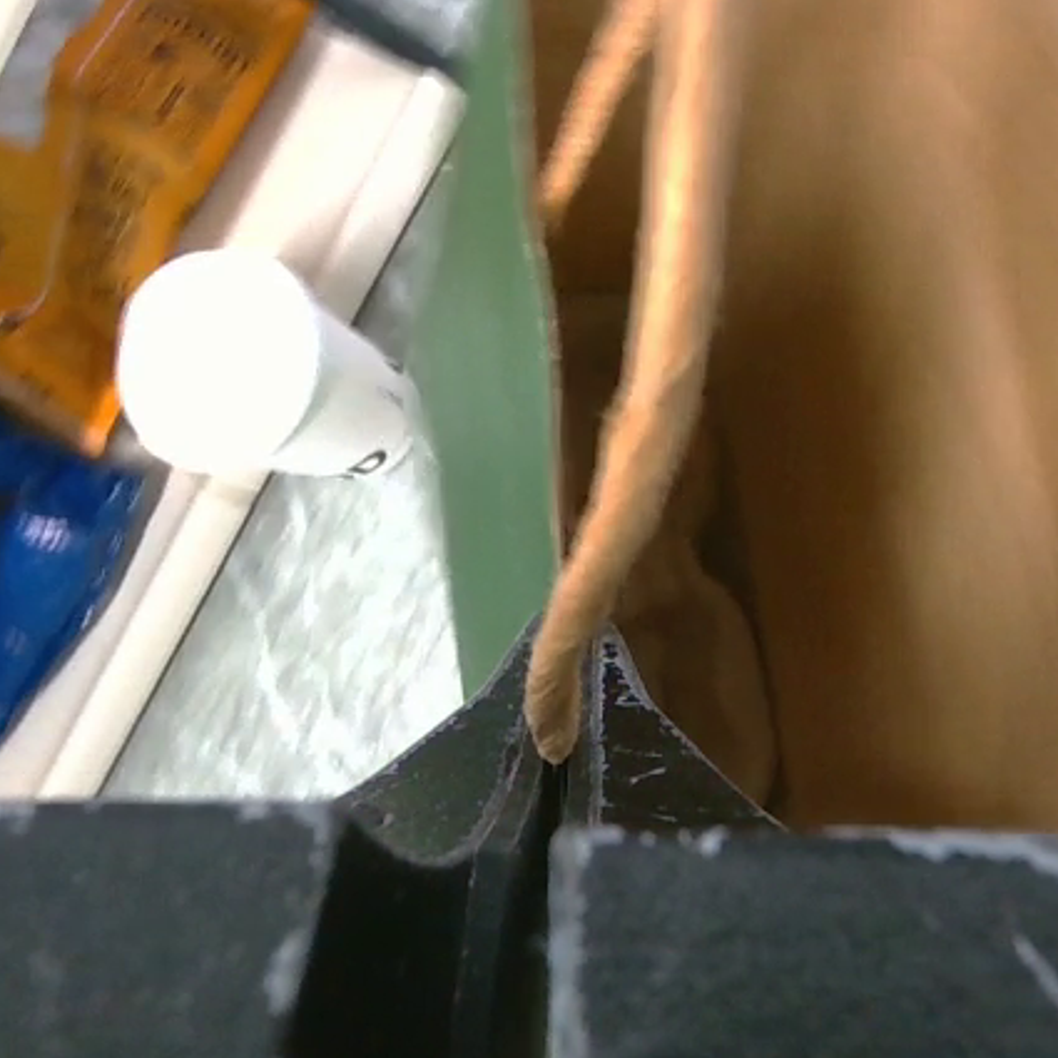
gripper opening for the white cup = 0.112 meters
